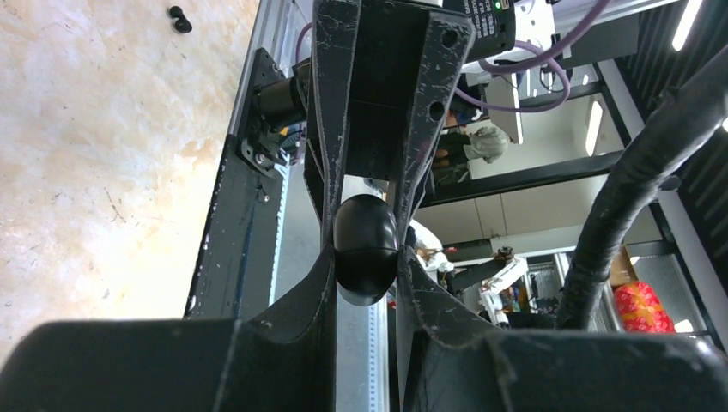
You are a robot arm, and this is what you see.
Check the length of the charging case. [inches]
It's 1.7 in long.
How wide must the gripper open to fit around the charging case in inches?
About 0.8 in across.
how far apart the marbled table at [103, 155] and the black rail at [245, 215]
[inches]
Around 6.9 in.
